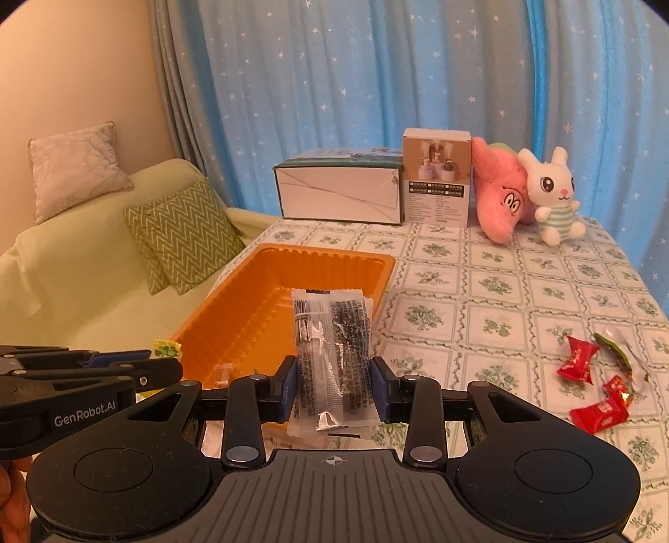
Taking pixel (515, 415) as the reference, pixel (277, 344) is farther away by 0.333 m.
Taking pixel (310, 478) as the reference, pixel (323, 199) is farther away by 0.602 m.
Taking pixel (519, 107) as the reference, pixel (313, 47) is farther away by 0.226 m.
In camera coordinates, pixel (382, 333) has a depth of 0.397 m.
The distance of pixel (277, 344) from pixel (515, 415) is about 0.357 m.
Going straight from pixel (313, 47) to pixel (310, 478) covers 1.084 m.
